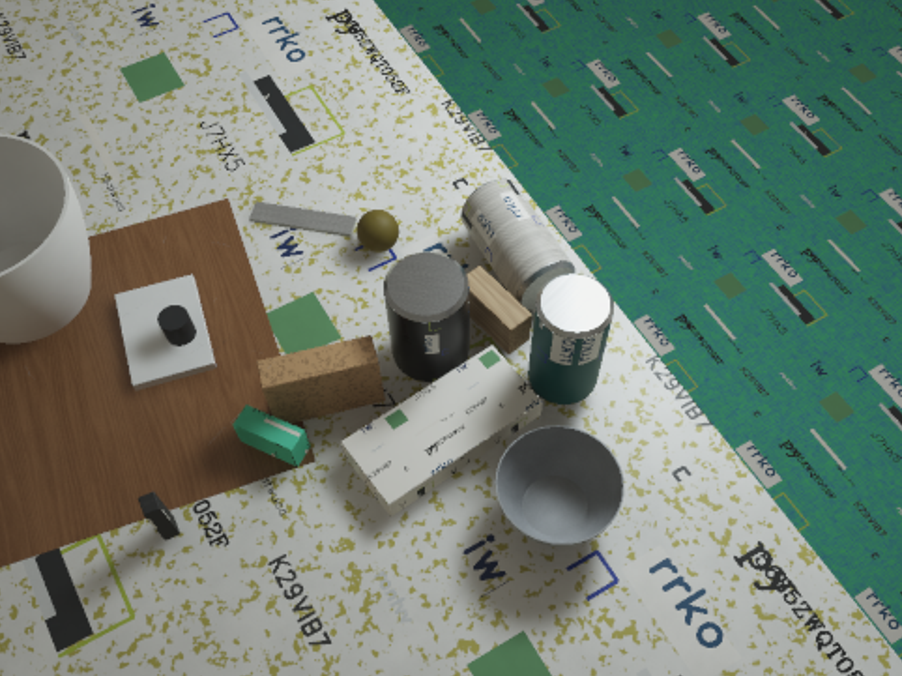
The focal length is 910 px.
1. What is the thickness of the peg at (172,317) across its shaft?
1 inch
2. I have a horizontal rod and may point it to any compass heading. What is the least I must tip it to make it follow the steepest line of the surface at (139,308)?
0°
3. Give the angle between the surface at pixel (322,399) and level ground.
90°
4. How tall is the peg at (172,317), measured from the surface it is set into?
1 inch
